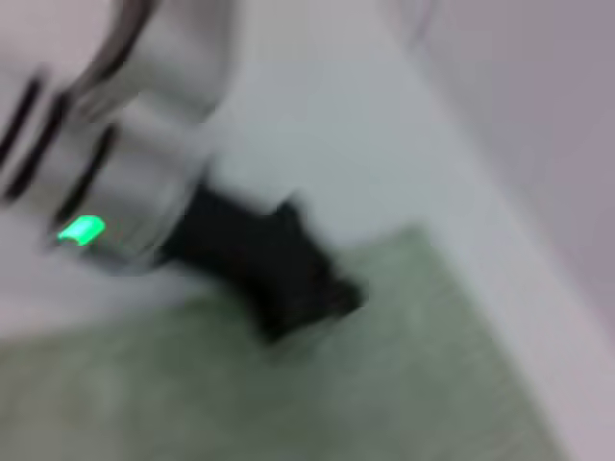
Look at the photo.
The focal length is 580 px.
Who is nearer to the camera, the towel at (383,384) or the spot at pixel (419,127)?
the towel at (383,384)
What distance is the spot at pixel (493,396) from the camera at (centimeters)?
about 35.1 cm
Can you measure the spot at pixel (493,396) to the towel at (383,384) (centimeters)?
about 6.9 cm
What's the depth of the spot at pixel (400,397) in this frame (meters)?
about 0.337 m
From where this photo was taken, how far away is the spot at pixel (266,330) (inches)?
about 13.0 in
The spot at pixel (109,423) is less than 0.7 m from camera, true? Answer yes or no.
yes
